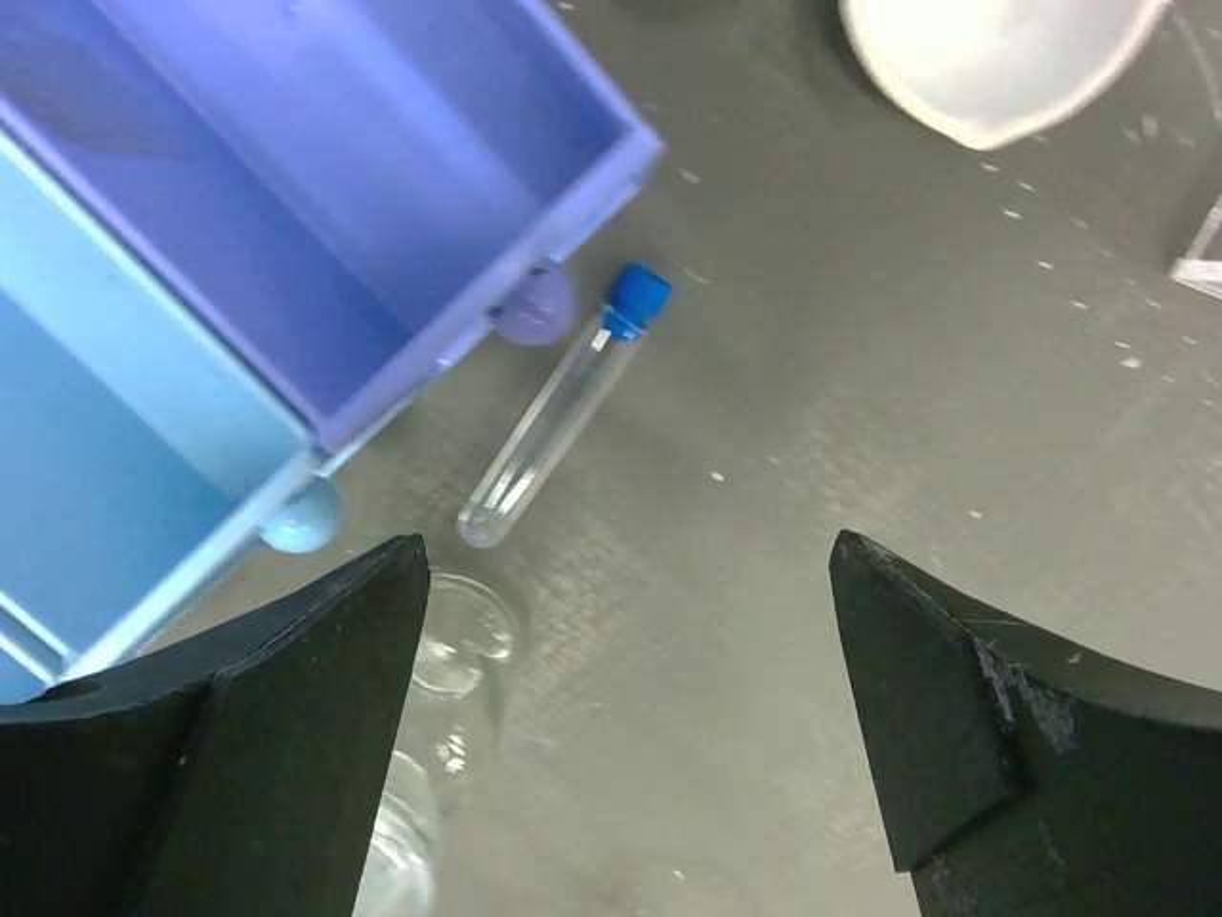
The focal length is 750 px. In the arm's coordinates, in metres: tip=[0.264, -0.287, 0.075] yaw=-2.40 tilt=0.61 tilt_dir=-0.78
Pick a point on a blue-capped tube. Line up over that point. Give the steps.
Blue-capped tube: at (564, 405)
Going straight down, the gripper lands at: (636, 473)
Gap right in the picture ≈ -0.020 m
Gap up in the picture ≈ 0.020 m
Picture right, in the arm's axes = (cos(yaw), sin(yaw)) = (cos(-2.40), sin(-2.40)) = (-0.737, -0.675)
Picture up, in the arm's axes = (-sin(yaw), cos(yaw)) = (0.675, -0.737)
Move = gap right × picture right + gap up × picture up = -0.020 × (-0.737, -0.675) + 0.020 × (0.675, -0.737) = (0.028, -0.001) m
Goal = tip + move = (0.264, -0.287) + (0.028, -0.001) = (0.292, -0.288) m
Distance to move = √(0.028² + (-0.001)²) = 0.028 m
Already lined up (within 0.02 m)? 0.028 ≥ 0.02, so no
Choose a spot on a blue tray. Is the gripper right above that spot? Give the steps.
Blue tray: at (287, 230)
Going straight down, the gripper lands at: (636, 473)
Gap right in the picture ≈ -0.081 m
Gap up in the picture ≈ 0.065 m
Picture right, in the arm's axes = (cos(yaw), sin(yaw)) = (cos(-2.40), sin(-2.40)) = (-0.737, -0.675)
Picture up, in the arm's axes = (-sin(yaw), cos(yaw)) = (0.675, -0.737)
Move = gap right × picture right + gap up × picture up = -0.081 × (-0.737, -0.675) + 0.065 × (0.675, -0.737) = (0.104, 0.007) m
Goal = tip + move = (0.264, -0.287) + (0.104, 0.007) = (0.368, -0.280) m
Distance to move = √(0.104² + 0.007²) = 0.104 m
Lined up (within 0.02 m)? 0.104 ≥ 0.02, so no
